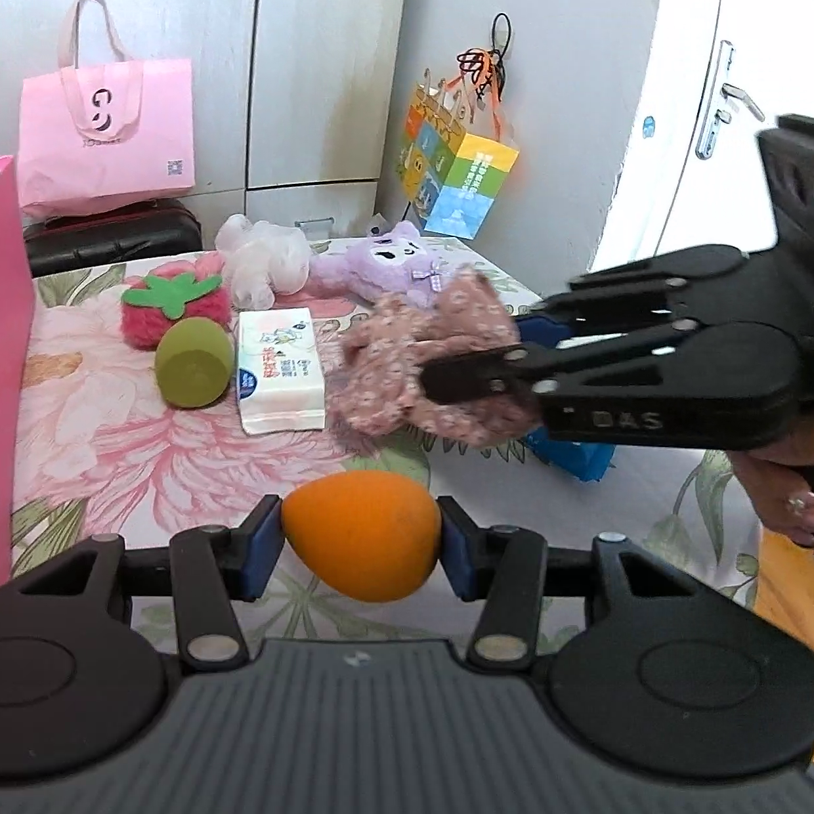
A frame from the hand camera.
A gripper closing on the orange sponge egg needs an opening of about 42 mm.
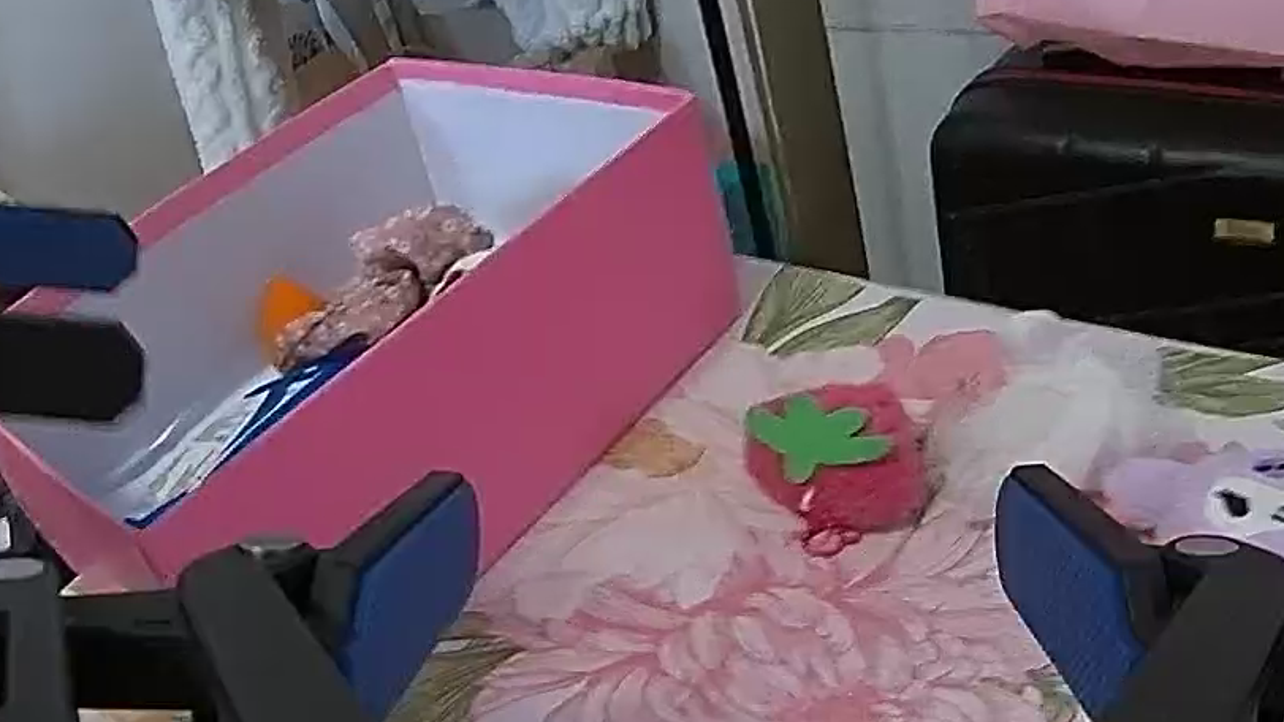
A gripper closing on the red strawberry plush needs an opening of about 58 mm.
